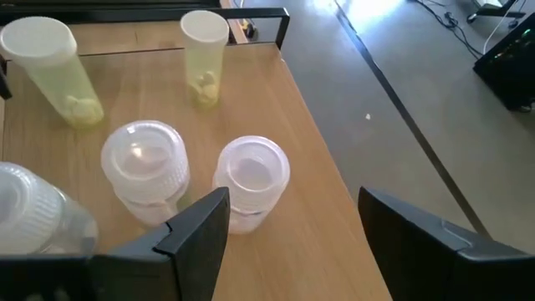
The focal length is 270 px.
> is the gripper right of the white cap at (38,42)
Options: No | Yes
Yes
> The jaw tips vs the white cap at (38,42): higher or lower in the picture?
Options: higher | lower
lower
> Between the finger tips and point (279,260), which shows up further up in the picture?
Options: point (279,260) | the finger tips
the finger tips
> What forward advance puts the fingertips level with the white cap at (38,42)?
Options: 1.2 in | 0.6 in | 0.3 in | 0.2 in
1.2 in
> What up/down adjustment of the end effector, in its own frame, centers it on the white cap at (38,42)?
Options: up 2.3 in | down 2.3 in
up 2.3 in
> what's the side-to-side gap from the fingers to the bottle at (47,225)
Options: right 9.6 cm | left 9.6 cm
left 9.6 cm
